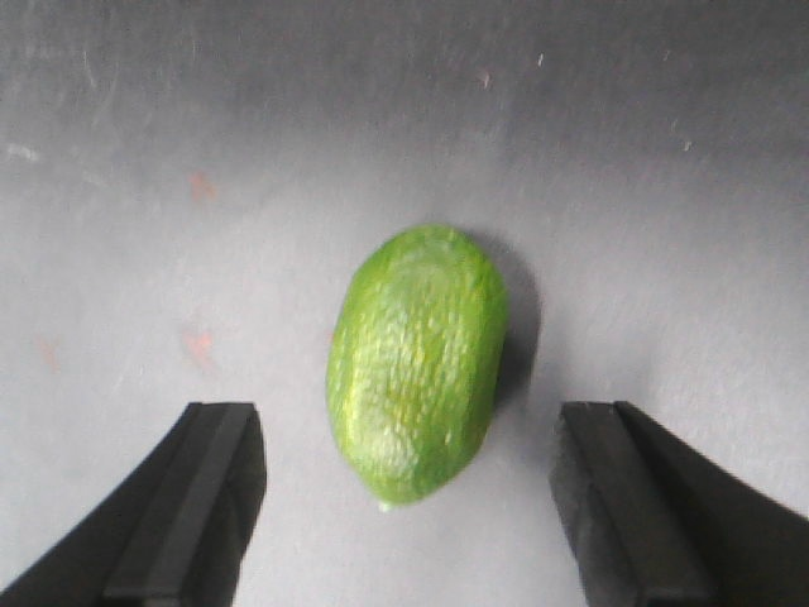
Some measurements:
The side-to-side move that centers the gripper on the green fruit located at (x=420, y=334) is 5 mm right.
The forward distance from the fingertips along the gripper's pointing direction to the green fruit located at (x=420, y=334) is 50 mm.
